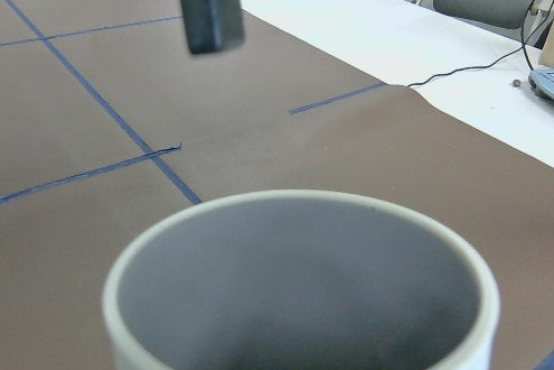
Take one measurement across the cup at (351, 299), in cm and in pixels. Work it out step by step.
Physical span: about 9.6 cm
Endpoints: (103, 299), (498, 299)
Span in pixels = 498 - 103 = 395 px
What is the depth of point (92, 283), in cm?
43.2
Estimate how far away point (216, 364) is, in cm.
15.6
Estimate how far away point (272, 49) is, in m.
0.90
